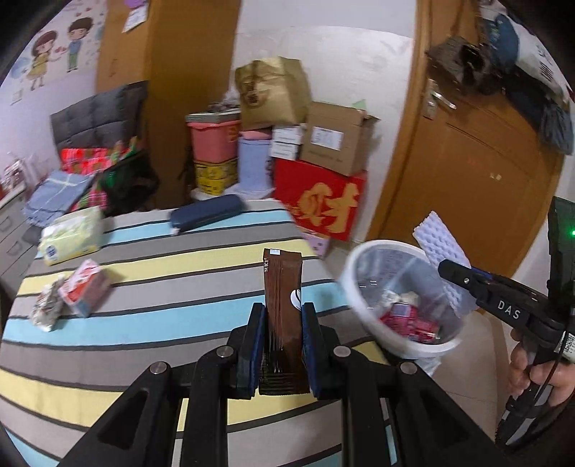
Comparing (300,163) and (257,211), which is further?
(300,163)

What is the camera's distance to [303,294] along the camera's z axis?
10.98 inches

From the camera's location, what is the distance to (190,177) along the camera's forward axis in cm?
104.3

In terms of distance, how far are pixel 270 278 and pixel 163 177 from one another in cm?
104.6

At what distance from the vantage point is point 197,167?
1.002 meters

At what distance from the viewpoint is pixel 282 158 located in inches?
35.10

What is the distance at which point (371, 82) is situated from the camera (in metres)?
0.680

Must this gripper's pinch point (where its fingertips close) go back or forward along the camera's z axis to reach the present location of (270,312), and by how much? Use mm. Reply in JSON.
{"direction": "back", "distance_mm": 25}

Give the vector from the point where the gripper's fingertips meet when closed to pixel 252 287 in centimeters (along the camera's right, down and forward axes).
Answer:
(-4.2, 1.2, 14.8)

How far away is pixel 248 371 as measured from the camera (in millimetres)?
65

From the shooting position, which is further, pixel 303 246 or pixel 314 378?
pixel 303 246

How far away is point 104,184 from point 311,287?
614mm

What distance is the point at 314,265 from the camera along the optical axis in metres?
0.326

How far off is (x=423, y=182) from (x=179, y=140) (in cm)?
113.7

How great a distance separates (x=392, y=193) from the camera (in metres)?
0.882

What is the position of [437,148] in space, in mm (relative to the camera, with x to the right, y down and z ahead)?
(626, -419, 672)

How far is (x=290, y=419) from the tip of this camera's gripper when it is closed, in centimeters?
11.9

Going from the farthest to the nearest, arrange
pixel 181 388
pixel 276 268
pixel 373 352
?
1. pixel 373 352
2. pixel 276 268
3. pixel 181 388

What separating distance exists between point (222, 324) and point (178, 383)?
17.8 cm

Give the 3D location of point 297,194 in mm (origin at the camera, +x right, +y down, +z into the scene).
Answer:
(53, -253, 965)

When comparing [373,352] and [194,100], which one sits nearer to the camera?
[373,352]

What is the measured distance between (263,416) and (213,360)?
0.467 feet

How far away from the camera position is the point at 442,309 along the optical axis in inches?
12.99

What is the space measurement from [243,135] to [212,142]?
0.146m

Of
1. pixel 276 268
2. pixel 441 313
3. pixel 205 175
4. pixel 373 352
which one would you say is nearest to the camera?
pixel 276 268

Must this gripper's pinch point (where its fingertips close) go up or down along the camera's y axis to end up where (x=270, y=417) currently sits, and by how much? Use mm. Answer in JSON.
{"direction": "down", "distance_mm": 114}

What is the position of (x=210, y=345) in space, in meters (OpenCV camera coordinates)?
(-0.078, 0.098, 0.207)
